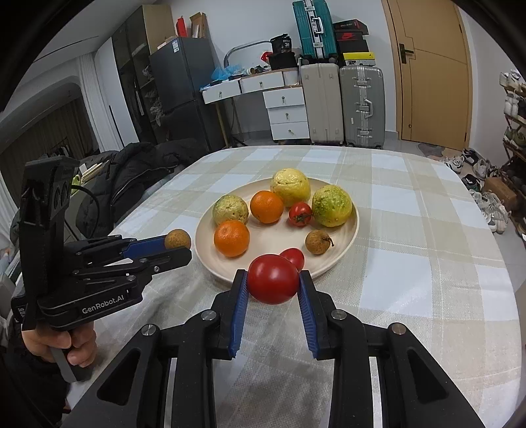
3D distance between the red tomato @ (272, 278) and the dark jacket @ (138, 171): 78.7 centimetres
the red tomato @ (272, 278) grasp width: 2.9 centimetres
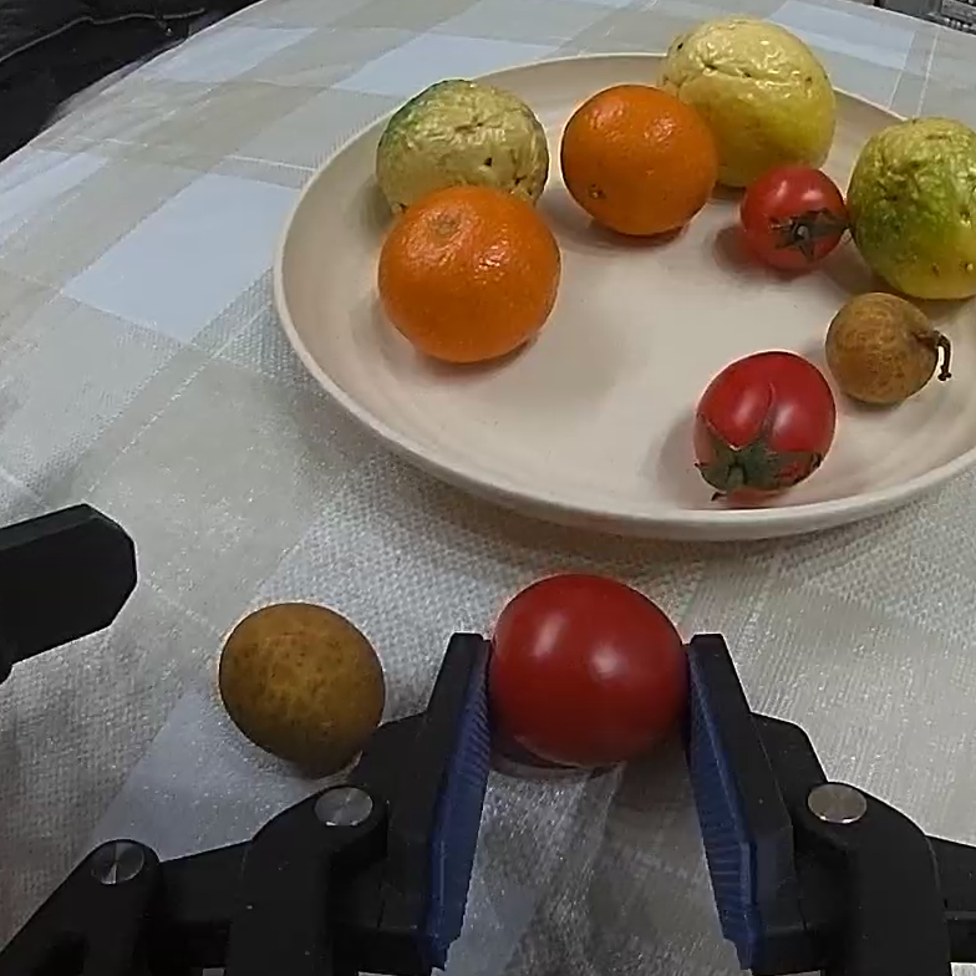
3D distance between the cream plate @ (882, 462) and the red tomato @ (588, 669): 8.4 centimetres
